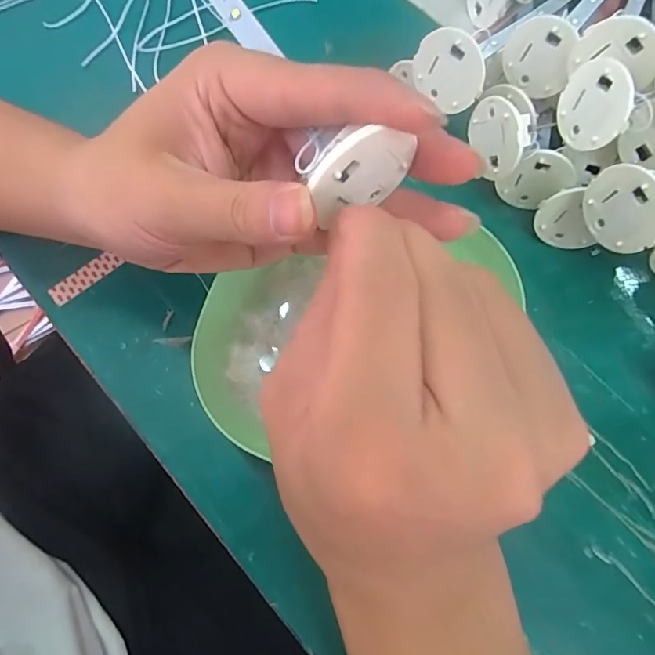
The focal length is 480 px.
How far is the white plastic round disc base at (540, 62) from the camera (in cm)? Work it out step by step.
Endpoints: (541, 15), (541, 99)
Real size ≈ 4.3 cm
Size in pixels = 99 − 15 = 84 px
Depth = focal length × real size ÷ size in pixels = 480 × 4.3 ÷ 84 = 24.6 cm
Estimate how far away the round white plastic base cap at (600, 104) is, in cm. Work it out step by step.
Endpoints: (595, 58), (595, 150)
Real size ≈ 4.3 cm
Size in pixels = 150 − 58 = 92 px
Depth = focal length × real size ÷ size in pixels = 480 × 4.3 ÷ 92 = 22.4 cm
